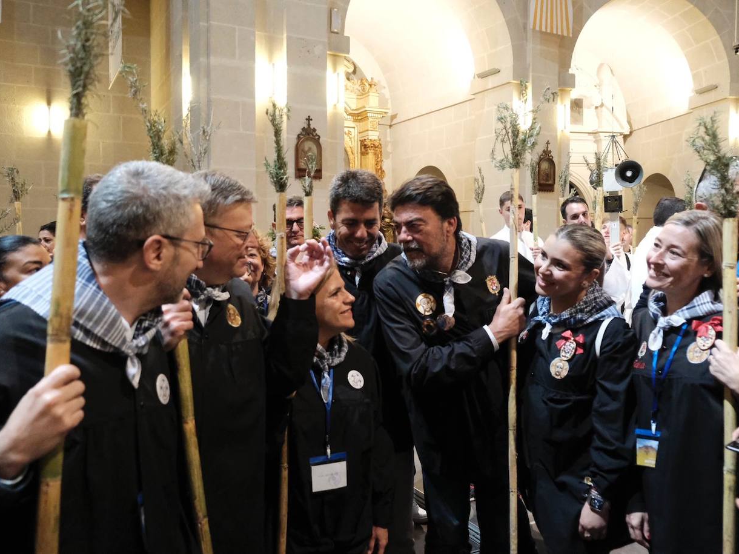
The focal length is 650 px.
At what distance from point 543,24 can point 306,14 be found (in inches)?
163

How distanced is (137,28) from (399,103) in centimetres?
642

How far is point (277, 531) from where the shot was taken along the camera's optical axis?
227cm

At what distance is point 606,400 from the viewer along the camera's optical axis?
2.45 metres

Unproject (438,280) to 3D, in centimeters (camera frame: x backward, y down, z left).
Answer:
(-282, 2, -30)

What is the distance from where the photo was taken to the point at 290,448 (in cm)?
236

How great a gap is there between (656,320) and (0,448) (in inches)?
89.0

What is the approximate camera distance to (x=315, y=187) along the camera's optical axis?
867 cm

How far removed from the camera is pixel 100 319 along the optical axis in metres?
1.45

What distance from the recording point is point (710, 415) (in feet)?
7.43

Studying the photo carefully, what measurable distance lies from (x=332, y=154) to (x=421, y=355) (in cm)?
658

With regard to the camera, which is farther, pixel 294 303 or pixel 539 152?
pixel 539 152

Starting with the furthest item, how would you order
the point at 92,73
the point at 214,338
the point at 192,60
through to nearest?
1. the point at 192,60
2. the point at 214,338
3. the point at 92,73

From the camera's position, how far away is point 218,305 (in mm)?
2094

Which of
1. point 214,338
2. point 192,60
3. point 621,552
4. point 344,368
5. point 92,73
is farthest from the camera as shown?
point 192,60

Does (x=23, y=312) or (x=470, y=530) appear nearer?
(x=23, y=312)

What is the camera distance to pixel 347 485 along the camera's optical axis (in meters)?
2.38

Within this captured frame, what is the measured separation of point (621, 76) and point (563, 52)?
546cm

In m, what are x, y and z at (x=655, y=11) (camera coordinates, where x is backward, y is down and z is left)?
(-12.54, -5.10, -5.51)

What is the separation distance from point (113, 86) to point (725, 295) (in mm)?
9023

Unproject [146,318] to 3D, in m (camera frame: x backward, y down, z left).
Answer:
(-1.60, 0.10, 0.55)

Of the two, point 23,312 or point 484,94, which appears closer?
point 23,312

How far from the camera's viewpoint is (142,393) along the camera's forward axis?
5.15 feet
